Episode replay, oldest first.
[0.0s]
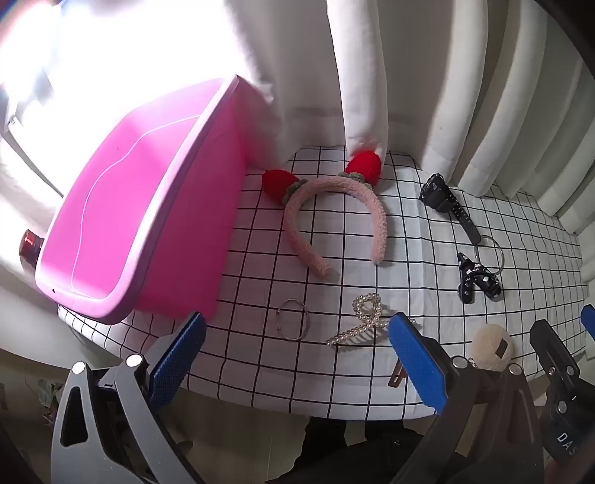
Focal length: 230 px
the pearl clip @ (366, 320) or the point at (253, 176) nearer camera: pearl clip @ (366, 320)
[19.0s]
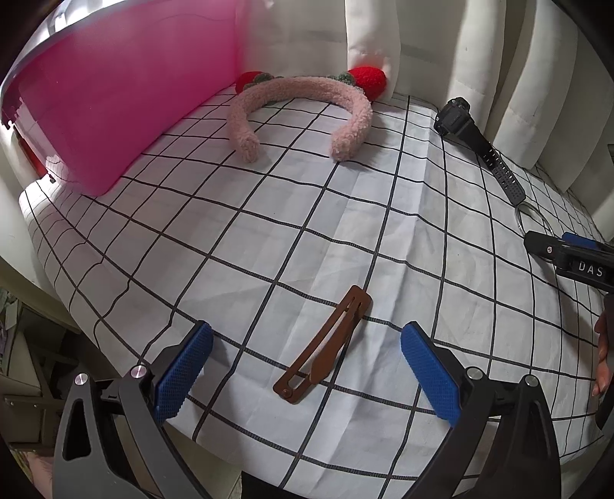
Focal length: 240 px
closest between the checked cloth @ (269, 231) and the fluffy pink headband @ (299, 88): checked cloth
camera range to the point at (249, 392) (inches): 3.8
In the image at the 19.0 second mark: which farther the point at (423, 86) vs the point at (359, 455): point at (423, 86)
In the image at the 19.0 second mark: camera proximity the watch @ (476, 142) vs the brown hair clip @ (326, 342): brown hair clip
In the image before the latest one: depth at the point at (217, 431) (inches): 28.8
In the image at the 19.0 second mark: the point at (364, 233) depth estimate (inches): 5.7
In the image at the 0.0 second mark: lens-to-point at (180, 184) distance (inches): 6.4
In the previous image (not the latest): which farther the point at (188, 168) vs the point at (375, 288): point at (375, 288)
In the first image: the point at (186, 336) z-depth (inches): 3.4
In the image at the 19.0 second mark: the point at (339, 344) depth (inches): 4.3
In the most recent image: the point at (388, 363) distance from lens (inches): 4.1
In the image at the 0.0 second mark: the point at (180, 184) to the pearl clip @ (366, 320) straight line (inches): 9.3
